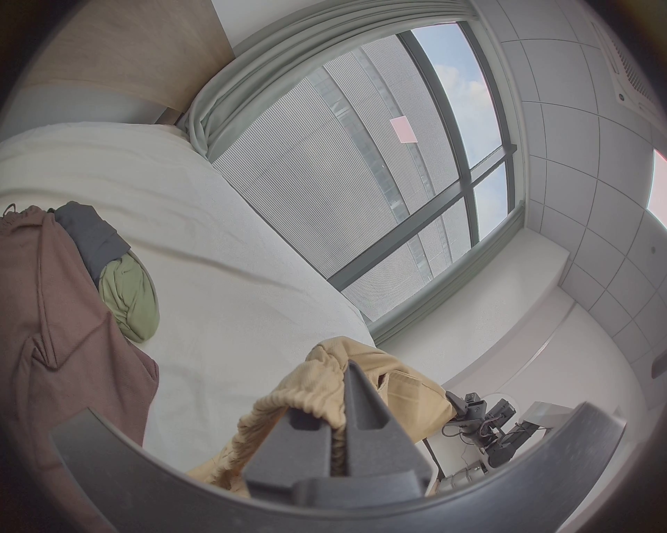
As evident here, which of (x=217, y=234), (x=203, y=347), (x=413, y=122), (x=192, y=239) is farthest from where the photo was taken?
(x=413, y=122)

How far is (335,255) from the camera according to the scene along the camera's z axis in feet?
4.94

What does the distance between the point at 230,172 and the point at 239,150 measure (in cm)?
14.5

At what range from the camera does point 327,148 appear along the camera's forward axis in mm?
1018

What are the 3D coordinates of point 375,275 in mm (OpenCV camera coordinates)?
(381, 76, 1603)

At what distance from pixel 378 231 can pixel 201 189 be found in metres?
1.30

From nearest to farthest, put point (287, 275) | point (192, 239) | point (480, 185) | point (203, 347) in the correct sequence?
point (203, 347) < point (192, 239) < point (287, 275) < point (480, 185)

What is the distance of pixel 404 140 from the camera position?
43.18 inches

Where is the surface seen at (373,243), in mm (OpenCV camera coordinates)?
(353, -206, 1544)

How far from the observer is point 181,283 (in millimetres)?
303

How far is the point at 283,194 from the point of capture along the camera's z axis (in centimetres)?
111.0

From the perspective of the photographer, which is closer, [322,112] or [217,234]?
[217,234]

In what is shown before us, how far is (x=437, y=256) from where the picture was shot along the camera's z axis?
173.9cm

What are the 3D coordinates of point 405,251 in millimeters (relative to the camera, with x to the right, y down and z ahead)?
(662, -139, 1568)

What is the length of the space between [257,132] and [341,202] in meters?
0.72

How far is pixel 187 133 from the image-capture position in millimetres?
605

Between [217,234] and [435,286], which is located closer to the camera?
[217,234]

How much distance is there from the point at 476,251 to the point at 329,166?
1.80 metres

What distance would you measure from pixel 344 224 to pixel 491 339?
1888 mm

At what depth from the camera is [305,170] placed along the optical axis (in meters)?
1.06

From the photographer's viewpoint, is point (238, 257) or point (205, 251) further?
point (238, 257)

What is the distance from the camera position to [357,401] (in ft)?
0.20

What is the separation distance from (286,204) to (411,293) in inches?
61.96
